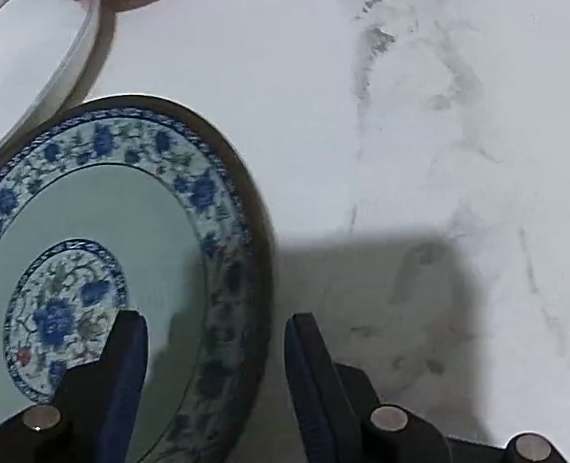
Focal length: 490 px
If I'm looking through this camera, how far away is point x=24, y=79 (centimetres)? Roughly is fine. Point x=24, y=79 sits about 29 centimetres away.
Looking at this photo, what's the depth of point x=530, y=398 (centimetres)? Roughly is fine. I'd estimate 12 centimetres.
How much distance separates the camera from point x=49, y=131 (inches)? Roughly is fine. Somewhere near 8 inches.
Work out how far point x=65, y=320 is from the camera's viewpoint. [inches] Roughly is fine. Depth: 7 inches.
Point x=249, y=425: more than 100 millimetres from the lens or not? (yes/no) Yes
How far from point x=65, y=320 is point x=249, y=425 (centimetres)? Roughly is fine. I'd say 9 centimetres.
